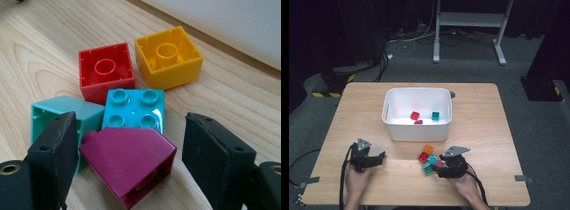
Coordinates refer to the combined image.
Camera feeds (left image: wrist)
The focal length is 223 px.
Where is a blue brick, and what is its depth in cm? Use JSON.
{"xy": [134, 109], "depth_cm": 11.7}
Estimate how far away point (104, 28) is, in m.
0.188
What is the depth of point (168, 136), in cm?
12.9
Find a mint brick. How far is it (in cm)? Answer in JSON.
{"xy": [74, 106], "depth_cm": 12.2}
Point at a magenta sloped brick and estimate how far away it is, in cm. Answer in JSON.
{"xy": [129, 163], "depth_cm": 9.1}
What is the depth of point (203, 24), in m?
0.148
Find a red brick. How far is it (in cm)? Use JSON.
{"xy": [107, 71], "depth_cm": 14.0}
